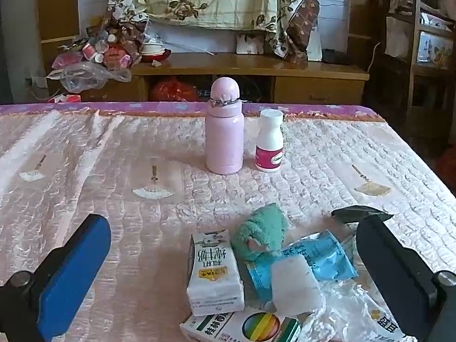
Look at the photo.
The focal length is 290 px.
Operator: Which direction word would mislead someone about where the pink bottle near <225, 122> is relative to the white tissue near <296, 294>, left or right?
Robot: right
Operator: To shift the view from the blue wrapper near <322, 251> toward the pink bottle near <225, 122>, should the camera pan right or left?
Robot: left
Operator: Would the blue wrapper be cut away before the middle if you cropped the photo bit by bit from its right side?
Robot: yes
